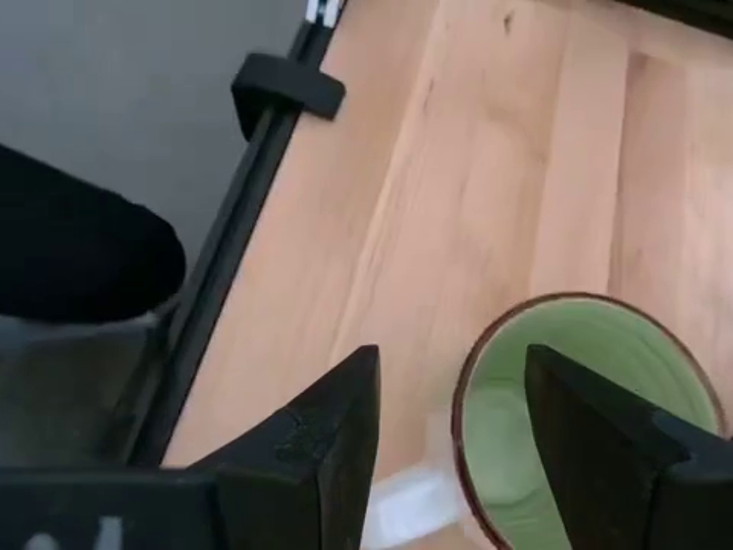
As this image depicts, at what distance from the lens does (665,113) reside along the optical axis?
31.7 centimetres

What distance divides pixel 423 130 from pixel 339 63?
69 mm

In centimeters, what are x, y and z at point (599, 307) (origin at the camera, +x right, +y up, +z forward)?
(9.3, -1.3, 18.9)

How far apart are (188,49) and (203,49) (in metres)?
0.037

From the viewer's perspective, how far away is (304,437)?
6.6 centimetres

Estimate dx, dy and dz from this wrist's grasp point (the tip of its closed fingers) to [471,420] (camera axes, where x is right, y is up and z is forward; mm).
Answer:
(29, -50, 121)

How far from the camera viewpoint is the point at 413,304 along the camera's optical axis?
10.15 inches

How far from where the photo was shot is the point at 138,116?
1.209m

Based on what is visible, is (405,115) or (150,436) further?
(405,115)

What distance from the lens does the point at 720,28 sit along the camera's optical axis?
34.2 centimetres

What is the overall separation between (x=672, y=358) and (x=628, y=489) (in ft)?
0.460

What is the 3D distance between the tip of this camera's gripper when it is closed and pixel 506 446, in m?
0.142

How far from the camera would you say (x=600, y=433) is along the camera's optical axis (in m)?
0.070

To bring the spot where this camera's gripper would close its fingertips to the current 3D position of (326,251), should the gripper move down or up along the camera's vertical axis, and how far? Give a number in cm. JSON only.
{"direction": "up", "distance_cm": 3.2}

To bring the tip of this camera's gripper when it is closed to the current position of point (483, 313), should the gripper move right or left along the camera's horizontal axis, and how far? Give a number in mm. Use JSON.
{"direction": "right", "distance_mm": 42}

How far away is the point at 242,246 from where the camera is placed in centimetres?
26.1

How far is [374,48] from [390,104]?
0.145 ft

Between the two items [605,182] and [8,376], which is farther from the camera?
[8,376]

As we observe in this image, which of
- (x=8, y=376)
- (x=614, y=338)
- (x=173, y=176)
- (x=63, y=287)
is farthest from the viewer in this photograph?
(x=173, y=176)

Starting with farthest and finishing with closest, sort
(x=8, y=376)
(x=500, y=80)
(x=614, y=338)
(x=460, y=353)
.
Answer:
(x=8, y=376) > (x=500, y=80) > (x=460, y=353) > (x=614, y=338)

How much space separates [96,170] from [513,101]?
1.090 metres

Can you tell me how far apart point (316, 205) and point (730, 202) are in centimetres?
26.3

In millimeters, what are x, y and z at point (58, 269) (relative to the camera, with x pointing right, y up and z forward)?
(-293, 5, 500)

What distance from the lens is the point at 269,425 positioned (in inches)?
2.74

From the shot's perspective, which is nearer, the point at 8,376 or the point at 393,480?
the point at 393,480

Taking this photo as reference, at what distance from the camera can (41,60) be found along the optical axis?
1250 millimetres

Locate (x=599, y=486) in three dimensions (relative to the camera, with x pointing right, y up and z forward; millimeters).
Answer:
(35, -32, 70)
